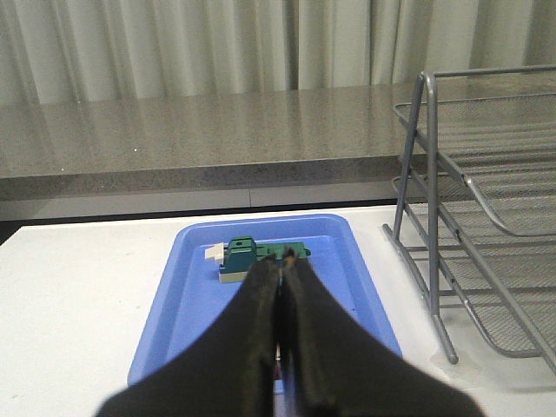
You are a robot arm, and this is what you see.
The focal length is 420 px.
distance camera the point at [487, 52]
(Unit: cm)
Around 125.0 centimetres.
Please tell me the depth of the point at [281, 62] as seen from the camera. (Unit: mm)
It's 1194 millimetres away.
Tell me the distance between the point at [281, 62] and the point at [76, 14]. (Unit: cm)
roughly 57.1 centimetres
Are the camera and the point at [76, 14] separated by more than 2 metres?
no
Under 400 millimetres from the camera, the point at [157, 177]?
no
